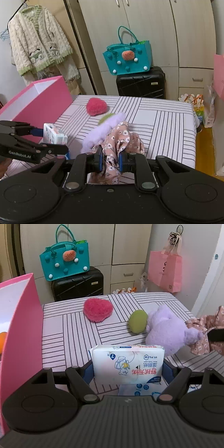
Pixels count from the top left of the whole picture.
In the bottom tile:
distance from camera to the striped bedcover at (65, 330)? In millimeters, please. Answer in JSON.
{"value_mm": 243}
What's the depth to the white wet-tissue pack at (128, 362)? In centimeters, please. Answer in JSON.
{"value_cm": 13.0}
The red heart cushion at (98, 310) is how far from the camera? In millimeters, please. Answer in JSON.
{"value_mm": 256}
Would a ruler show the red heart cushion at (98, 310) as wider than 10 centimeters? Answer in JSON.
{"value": false}
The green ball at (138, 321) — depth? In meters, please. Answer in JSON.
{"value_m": 0.247}
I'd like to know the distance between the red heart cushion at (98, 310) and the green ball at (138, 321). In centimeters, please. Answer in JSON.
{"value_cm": 8.3}
